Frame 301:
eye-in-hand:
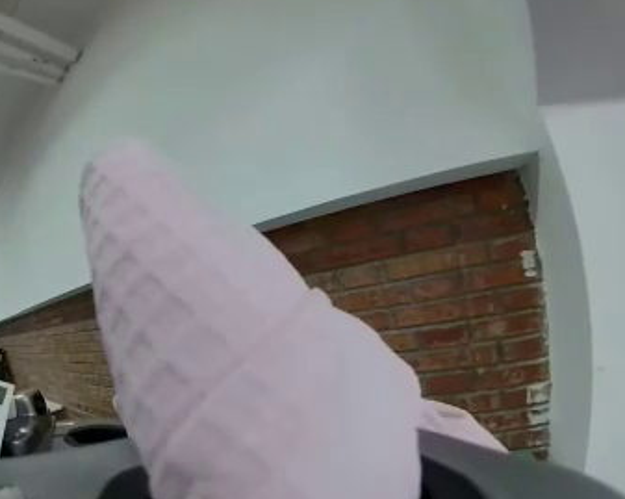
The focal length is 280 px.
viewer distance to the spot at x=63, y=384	125.7 cm.
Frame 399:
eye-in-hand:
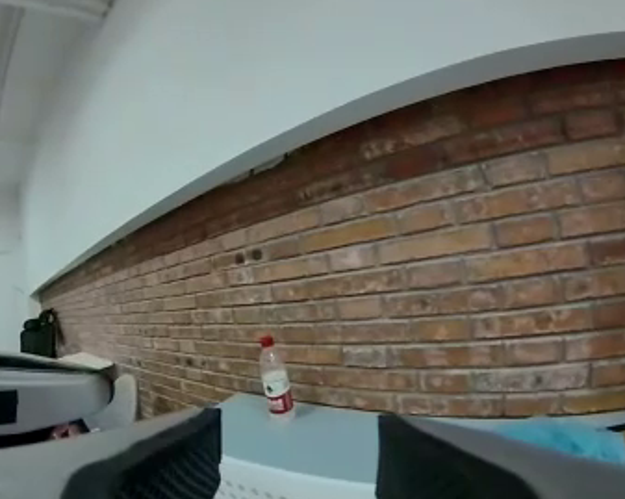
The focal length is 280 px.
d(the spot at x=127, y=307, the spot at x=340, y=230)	123.7 cm.
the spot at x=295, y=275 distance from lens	72.7 cm.
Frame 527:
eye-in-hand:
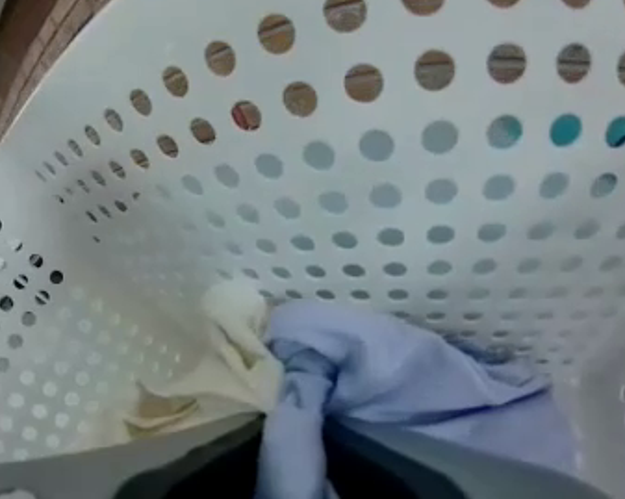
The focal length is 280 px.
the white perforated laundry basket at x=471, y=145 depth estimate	7.8 cm.
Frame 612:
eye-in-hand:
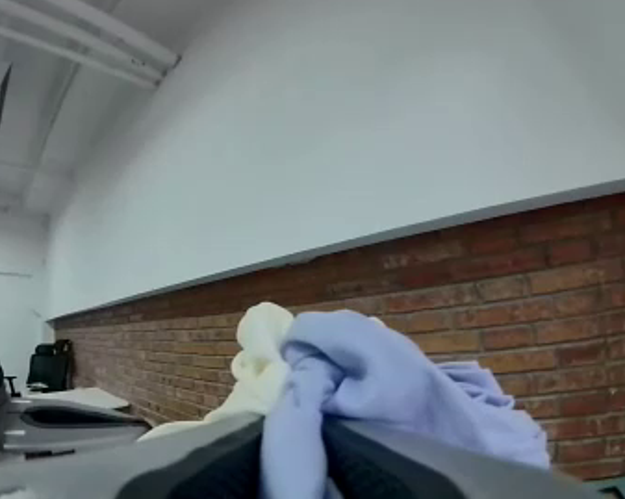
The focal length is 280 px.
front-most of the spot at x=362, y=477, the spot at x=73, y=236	The spot at x=362, y=477.
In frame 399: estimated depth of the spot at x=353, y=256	64.6 cm.
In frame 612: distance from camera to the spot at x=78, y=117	198.5 cm.
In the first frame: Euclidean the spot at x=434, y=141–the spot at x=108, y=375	155.2 cm.
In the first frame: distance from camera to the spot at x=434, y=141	51.9 cm.
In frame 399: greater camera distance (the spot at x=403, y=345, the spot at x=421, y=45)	The spot at x=403, y=345.
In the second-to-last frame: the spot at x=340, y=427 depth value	8.7 cm.
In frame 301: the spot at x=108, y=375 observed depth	105.9 cm.
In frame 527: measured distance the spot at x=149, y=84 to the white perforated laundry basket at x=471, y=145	11.1 cm.
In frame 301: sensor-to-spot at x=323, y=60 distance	61.2 cm.
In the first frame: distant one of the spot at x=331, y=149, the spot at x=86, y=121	The spot at x=86, y=121.
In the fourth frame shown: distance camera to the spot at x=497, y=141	53.7 cm.
